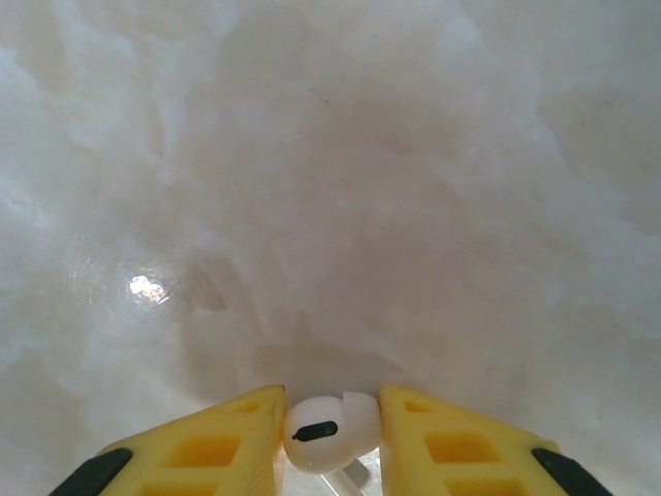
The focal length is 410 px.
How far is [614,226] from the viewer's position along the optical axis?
0.260 ft

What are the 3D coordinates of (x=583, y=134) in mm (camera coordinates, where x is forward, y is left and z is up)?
(76, -48, 22)

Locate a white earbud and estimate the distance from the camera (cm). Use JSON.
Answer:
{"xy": [327, 426], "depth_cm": 8.6}

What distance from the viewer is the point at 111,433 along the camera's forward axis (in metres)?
0.101

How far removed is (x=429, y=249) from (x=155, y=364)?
6.8 centimetres

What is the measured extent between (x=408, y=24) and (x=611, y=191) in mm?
50

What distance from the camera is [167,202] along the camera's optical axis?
86 mm

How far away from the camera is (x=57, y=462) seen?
0.105 meters

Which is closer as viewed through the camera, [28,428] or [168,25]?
[168,25]

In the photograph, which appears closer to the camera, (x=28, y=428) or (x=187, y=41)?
(x=187, y=41)

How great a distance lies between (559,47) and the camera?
0.073 meters

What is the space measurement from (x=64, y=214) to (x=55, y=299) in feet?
0.068

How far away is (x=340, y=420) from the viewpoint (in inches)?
3.42

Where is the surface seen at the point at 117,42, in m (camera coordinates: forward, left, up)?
(0.080, 0.042, 0.041)

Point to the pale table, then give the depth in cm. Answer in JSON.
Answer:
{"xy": [341, 155], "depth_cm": 8.1}

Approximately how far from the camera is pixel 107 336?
95 mm

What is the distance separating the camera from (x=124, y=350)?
0.313 ft

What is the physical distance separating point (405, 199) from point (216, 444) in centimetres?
5.7
